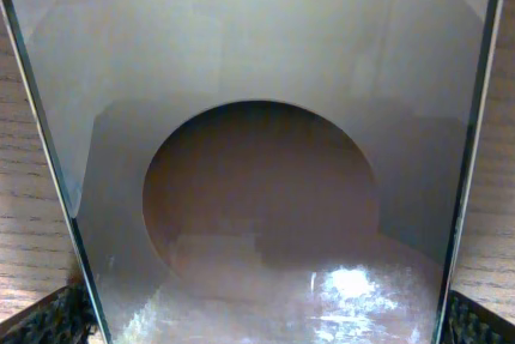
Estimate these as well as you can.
(1) How far left/right must the TCP travel to sit in line with the phone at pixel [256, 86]? Answer in mm.
Solution: 1 mm to the left
(2) Should the gripper go up or down in the onboard camera view so it's aimed squarely at the phone?
a. down
b. up
Solution: b.
